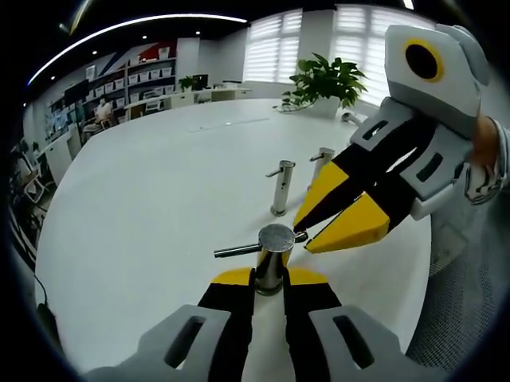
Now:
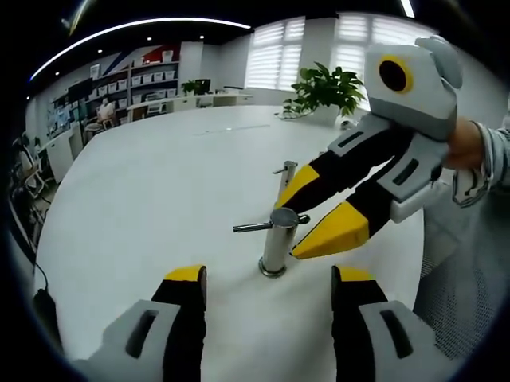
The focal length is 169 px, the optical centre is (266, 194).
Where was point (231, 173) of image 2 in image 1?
[224, 173]
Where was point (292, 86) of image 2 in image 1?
[291, 78]
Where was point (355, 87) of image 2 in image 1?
[356, 78]
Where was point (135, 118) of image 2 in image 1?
[133, 116]
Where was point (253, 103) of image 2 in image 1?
[252, 96]
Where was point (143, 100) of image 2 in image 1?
[140, 98]
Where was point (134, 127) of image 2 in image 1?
[132, 126]
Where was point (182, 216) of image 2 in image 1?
[171, 225]
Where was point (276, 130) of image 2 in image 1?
[277, 124]
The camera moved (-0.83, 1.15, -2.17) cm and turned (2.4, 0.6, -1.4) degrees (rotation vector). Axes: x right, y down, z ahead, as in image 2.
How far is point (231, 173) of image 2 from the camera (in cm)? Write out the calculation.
In image 1: (224, 173)
Lens distortion: small
With the camera's turn undone = (224, 173) rotated by (-2.4, -0.6, 1.4) degrees = (223, 179)
Shift in x = 223 - 231 = -8 px, too small to triangulate
Depth by eye ≈ 27.7 cm
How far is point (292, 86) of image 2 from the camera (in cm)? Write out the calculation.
In image 1: (291, 78)
Lens distortion: too large to triangulate
Depth by eye ≈ 78.0 cm
